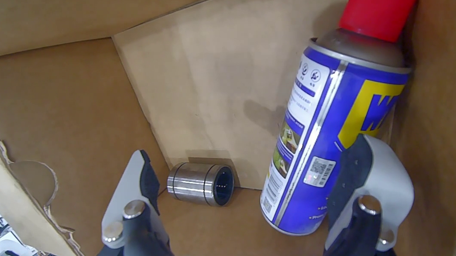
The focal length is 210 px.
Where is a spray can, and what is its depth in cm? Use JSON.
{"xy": [351, 77], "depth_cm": 10.3}
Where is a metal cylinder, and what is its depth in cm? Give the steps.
Position in the image: (195, 183)
Edges: (167, 182), (233, 186)
Apparent size = sqrt((233 - 167)^2 + (186 - 182)^2) = 66 px
True size ≈ 8.5 cm
Distance from the camera = focal length * true size / apparent size = 210 * 8.5 / 66 = 27.0 cm
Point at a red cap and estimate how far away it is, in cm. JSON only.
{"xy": [380, 4], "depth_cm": 9.7}
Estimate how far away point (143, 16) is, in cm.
18.4
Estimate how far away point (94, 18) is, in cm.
14.7
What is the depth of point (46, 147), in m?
0.187
